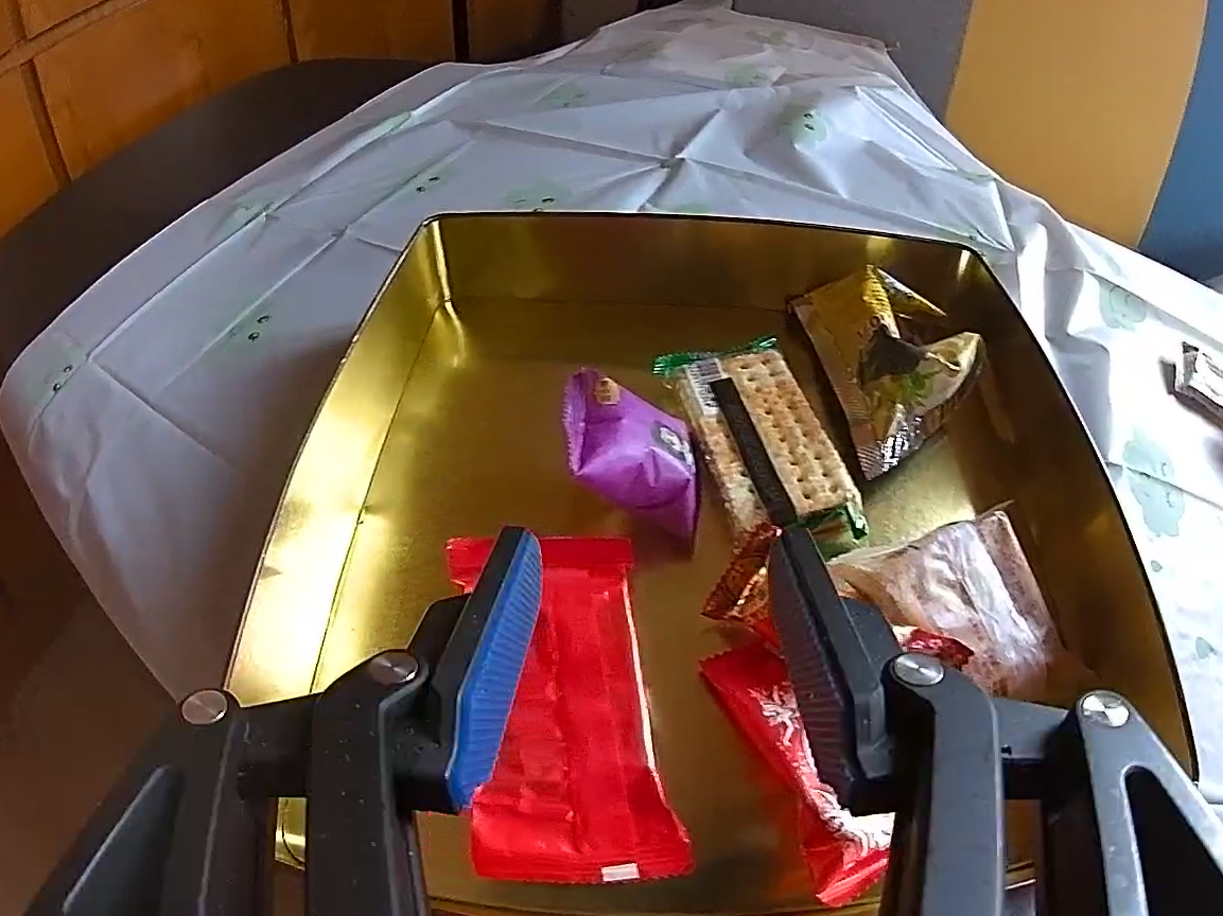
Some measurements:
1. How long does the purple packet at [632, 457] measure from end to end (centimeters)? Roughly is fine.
About 5 centimeters
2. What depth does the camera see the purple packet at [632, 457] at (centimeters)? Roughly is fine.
About 21 centimeters
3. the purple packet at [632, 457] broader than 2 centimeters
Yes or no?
Yes
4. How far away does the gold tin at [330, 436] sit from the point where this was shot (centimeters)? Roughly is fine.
About 21 centimeters
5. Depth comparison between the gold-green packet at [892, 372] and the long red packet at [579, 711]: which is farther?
The gold-green packet
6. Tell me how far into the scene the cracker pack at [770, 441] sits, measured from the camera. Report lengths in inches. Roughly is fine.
About 10 inches
